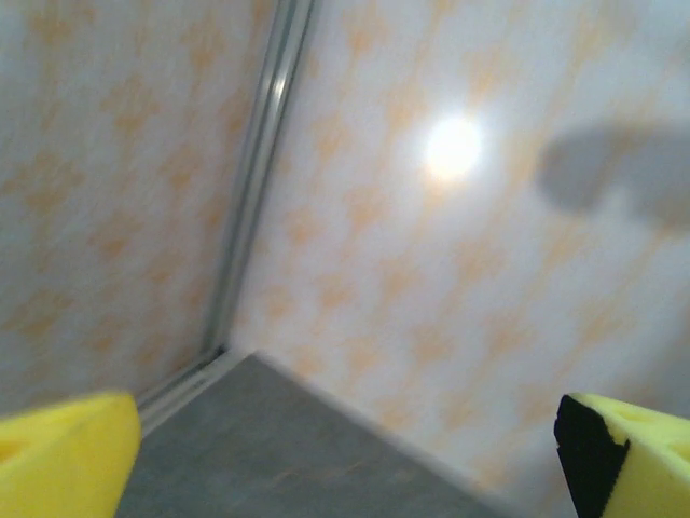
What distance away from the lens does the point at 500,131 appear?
1.418 ft

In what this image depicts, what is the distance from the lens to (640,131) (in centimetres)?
38.5

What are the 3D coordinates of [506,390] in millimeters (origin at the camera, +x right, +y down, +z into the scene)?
(199, 155, 504)

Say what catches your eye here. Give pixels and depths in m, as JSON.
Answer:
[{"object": "patterned wallpaper", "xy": [431, 303], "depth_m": 0.514}, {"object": "metal corner strip", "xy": [253, 183], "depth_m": 0.538}]

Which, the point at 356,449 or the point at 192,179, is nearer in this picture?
the point at 192,179

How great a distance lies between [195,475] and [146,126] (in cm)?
35.6

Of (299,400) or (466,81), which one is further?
(299,400)

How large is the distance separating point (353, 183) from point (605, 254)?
28.0cm

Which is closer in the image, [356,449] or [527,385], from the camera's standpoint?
[527,385]

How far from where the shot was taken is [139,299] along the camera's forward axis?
18.74 inches

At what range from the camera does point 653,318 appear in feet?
1.383

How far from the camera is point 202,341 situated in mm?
644

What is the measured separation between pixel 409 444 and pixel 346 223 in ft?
1.025

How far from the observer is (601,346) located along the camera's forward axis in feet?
1.472

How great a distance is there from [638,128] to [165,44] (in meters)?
0.427

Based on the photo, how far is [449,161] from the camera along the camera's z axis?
0.461 m

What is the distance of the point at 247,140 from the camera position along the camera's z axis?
1.674 ft

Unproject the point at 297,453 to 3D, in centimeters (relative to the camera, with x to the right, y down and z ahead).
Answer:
(-5.2, 23.4, 51.1)
